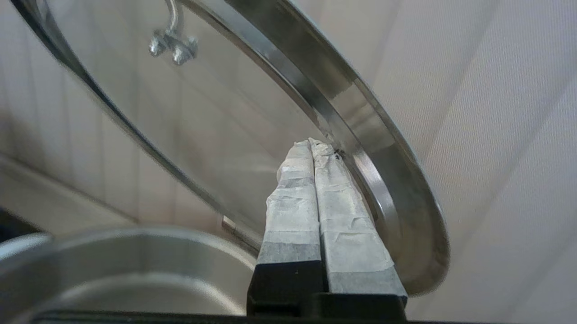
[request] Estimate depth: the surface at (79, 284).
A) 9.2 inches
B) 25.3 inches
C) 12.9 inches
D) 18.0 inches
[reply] C
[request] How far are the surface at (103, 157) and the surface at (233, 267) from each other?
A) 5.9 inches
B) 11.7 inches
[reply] B
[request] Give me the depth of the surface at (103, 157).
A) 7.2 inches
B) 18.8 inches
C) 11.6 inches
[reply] B
